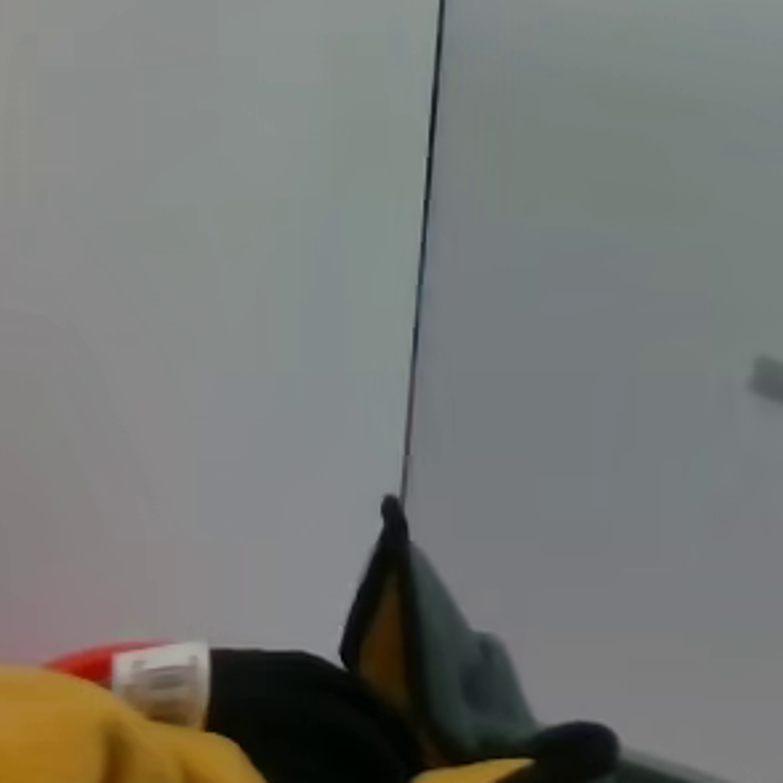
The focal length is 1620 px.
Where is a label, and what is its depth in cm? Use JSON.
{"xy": [161, 683], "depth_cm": 36.8}
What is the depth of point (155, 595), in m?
0.655
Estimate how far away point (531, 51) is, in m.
0.848
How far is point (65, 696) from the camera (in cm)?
34.7
